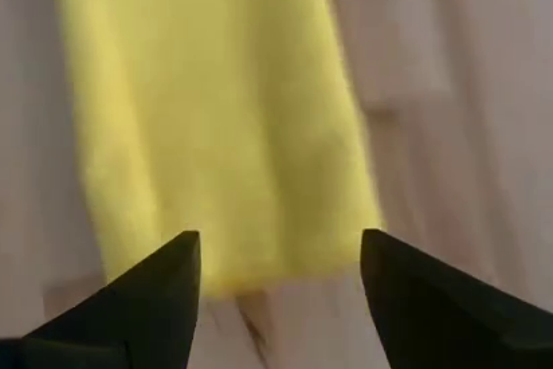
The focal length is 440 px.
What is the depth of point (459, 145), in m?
0.170
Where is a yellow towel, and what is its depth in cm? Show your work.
Pixel: (219, 128)
Edges: (76, 125), (345, 73)
Size in the image = √((345 − 76)² + (125 − 73)²) = 274 px
Actual size ≈ 10.8 cm
Distance = focal length × actual size ÷ size in the image = 440 × 10.8 ÷ 274 = 17.3 cm
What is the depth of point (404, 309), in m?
0.083
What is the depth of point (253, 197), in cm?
16.4
